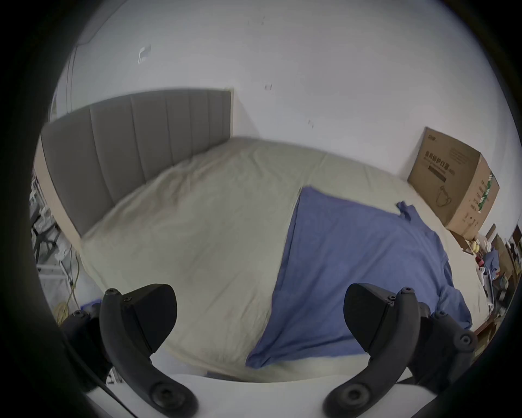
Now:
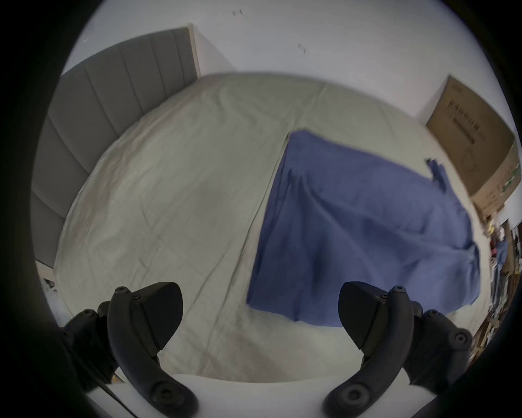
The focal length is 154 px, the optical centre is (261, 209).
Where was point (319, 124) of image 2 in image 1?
[320, 183]
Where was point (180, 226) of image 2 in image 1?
[244, 223]
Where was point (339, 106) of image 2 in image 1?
[333, 171]
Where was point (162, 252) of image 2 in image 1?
[232, 234]
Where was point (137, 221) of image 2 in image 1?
[209, 218]
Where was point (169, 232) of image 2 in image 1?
[236, 225]
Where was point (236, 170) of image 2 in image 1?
[274, 202]
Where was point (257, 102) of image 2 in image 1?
[281, 166]
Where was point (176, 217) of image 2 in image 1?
[241, 219]
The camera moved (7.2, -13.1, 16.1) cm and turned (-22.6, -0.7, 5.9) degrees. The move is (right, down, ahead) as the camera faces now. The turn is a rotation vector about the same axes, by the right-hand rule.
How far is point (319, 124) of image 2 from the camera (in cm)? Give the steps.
Same point in image 1: (320, 183)
Lens distortion: too large to triangulate
Depth ≈ 31.4 cm
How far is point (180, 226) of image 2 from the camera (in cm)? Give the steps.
Same point in image 1: (244, 223)
Lens distortion: too large to triangulate
Depth ≈ 19.5 cm
